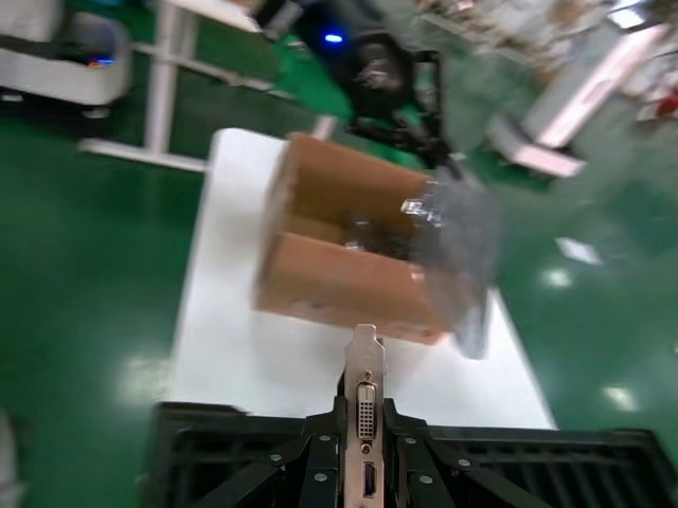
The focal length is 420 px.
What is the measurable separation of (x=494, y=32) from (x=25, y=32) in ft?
15.908

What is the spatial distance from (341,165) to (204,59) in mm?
2174

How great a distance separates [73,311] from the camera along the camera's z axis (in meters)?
1.223

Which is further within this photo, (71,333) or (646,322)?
(646,322)

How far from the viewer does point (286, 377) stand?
561 millimetres

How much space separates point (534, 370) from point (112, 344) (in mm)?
1671

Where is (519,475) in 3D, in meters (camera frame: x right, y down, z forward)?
(0.193, 0.238, 0.445)

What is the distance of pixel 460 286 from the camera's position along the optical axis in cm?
36.6

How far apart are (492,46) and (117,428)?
5.507 metres

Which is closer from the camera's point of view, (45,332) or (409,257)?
(409,257)

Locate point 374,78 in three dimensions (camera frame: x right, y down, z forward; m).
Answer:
(0.030, -0.159, 0.370)

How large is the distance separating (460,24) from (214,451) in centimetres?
553.8

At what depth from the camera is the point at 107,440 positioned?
3.396 ft

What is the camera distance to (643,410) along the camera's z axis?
6.332ft

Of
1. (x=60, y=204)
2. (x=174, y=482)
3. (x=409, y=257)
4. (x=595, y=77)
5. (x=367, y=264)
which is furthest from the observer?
(x=595, y=77)

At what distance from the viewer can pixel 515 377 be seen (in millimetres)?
721

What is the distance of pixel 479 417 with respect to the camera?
63.6cm

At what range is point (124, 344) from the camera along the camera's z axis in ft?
3.998

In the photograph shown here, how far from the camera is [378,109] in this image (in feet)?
1.291

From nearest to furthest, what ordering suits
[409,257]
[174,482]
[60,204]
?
[174,482]
[409,257]
[60,204]

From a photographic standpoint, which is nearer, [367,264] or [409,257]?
[367,264]

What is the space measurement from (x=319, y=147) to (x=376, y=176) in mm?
113

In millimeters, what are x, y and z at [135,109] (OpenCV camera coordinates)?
(-984, -704, 1965)
